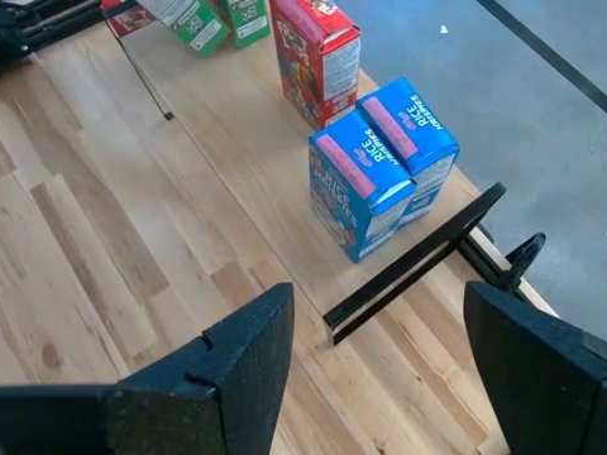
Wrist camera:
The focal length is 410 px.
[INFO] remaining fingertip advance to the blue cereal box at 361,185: 0.161m
